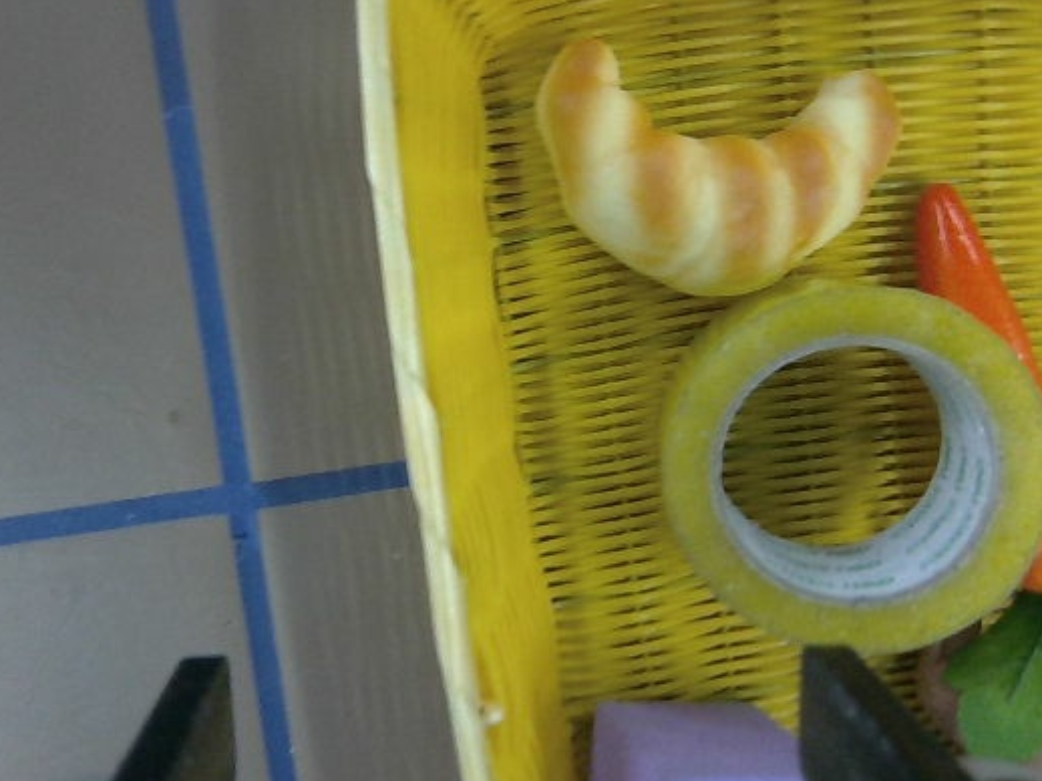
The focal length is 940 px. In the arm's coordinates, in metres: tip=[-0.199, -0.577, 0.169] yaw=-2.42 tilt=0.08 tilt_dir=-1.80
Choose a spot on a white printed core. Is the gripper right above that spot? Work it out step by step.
White printed core: pixel (886, 566)
Spot straight below the gripper: (458, 511)
Gap right in the image ≈ 0.137 m
Gap up in the image ≈ -0.027 m
Image right, in the arm's axes = (cos(yaw), sin(yaw)) = (cos(-2.42), sin(-2.42)) = (-0.751, -0.661)
Image up, in the arm's axes = (-sin(yaw), cos(yaw)) = (0.661, -0.751)
Move = gap right × image right + gap up × image up = 0.137 × (-0.751, -0.661) + (-0.027) × (0.661, -0.751) = (-0.121, -0.070) m
Goal = tip + move = (-0.199, -0.577) + (-0.121, -0.070) = (-0.320, -0.647) m
Length of the move = √((-0.121)² + (-0.070)²) = 0.140 m
Lined up (within 0.02 m)? 0.140 ≥ 0.02, so no
